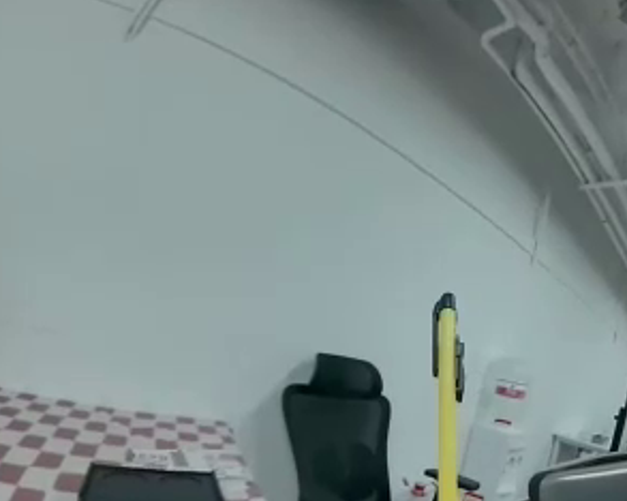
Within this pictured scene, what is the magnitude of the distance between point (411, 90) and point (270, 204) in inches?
39.52

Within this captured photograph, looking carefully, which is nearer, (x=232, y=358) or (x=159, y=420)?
(x=159, y=420)

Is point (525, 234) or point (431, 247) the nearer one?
point (431, 247)

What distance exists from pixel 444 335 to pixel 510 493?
2.137m

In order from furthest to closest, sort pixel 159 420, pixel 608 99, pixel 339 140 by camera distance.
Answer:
1. pixel 608 99
2. pixel 339 140
3. pixel 159 420

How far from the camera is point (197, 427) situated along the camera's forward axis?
105.4cm

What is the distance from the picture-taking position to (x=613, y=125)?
1968 mm

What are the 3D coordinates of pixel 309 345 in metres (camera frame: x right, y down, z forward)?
(-0.031, 0.391, 1.356)

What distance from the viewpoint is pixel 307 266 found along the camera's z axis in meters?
1.412

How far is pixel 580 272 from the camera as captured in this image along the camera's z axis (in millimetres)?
2301

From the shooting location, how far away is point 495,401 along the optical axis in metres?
1.576

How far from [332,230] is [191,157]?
2.042ft

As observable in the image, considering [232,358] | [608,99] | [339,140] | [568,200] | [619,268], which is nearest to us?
[232,358]

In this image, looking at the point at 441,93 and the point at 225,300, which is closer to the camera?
the point at 225,300

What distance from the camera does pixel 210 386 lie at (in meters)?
1.193

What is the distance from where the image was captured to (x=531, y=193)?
2.078 metres

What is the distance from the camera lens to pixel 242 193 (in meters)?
1.356

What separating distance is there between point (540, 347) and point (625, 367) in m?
2.652

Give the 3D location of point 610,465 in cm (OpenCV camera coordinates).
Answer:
(15.8, 11.4, 9.7)

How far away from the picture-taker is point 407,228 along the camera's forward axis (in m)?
1.622

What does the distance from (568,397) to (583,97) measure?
2573 mm

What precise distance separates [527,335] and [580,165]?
1299 mm

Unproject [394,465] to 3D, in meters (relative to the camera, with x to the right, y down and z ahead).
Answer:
(0.350, 1.097, 1.386)
